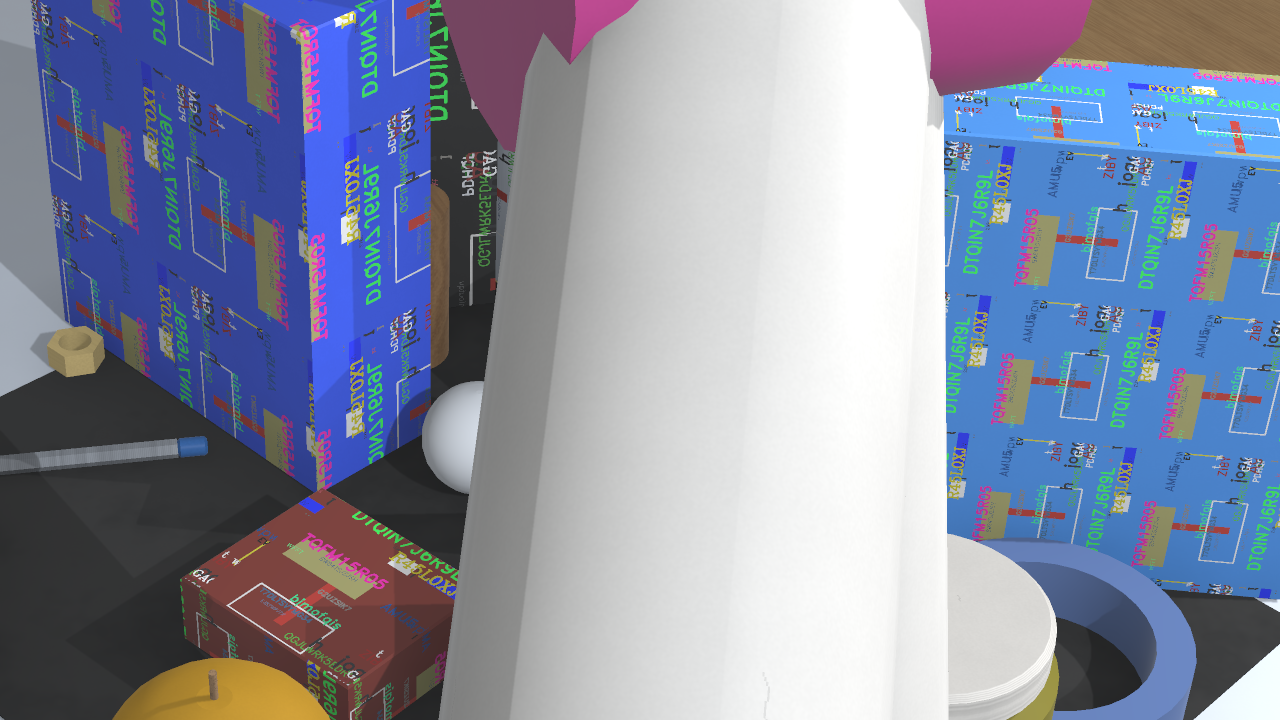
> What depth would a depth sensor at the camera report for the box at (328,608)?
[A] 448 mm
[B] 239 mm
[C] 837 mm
C
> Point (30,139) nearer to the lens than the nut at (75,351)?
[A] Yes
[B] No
B
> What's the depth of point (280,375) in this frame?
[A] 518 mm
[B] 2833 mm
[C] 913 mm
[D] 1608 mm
C
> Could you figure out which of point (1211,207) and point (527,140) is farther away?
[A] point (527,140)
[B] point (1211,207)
B
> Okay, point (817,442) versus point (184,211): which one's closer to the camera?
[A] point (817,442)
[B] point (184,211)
A
